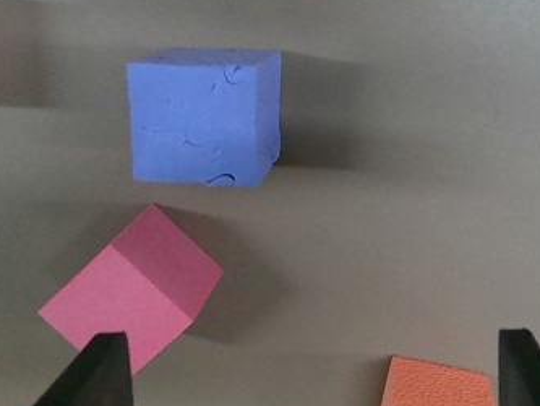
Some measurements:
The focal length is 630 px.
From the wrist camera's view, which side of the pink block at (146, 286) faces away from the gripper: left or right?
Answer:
Left
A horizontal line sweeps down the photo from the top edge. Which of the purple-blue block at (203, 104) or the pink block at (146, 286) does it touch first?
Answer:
The purple-blue block
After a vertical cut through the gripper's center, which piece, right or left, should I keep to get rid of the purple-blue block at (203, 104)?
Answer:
Right
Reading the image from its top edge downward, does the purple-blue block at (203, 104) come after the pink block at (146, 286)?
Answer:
No
